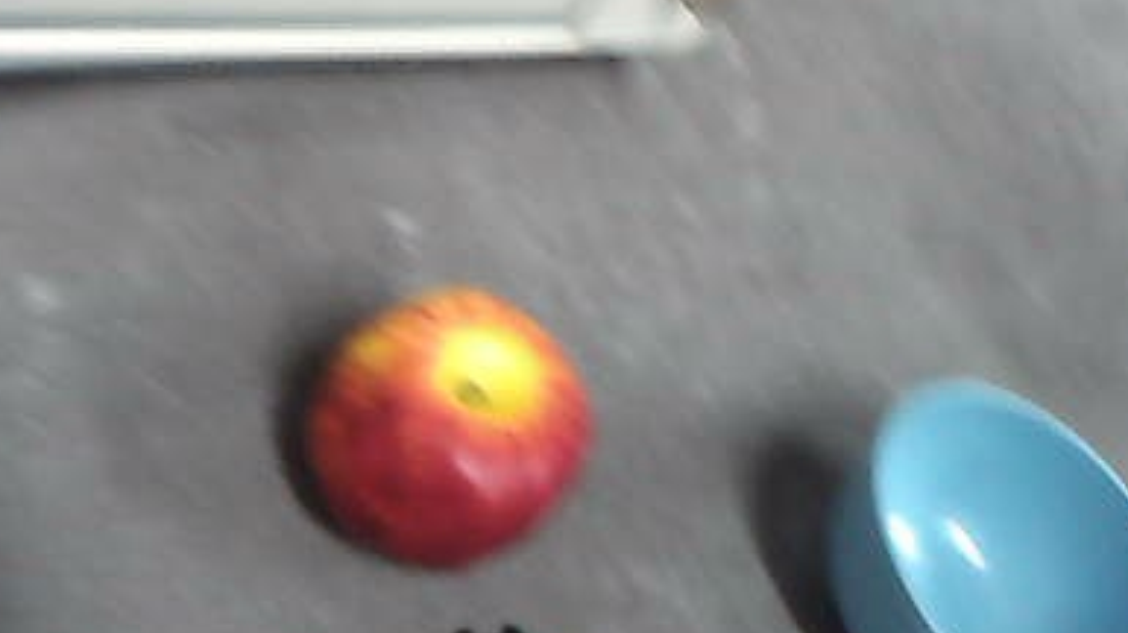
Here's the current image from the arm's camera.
how wide the apple is, in mm? If something is missing from the image, reply "unknown". A gripper closing on the apple needs an opening of about 80 millimetres.
At which pixel can you see the bowl, and how far away, in mm? If something is missing from the image, reply "unknown". x=1012, y=564, 474 millimetres
